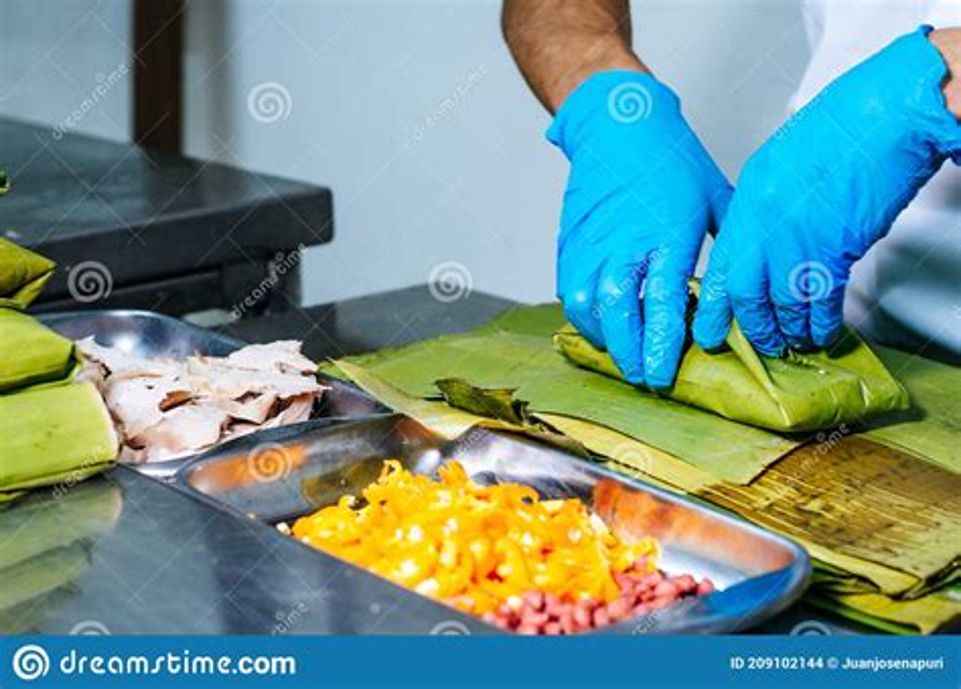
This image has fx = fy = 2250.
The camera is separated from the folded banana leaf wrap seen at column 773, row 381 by 122.0 centimetres.
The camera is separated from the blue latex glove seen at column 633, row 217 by 130.5 centimetres.
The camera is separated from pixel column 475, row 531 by 106.5 centimetres.
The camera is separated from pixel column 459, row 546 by 105.2 centimetres.
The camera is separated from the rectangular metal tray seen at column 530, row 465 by 117.2 centimetres.
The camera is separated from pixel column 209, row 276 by 172.0 centimetres.
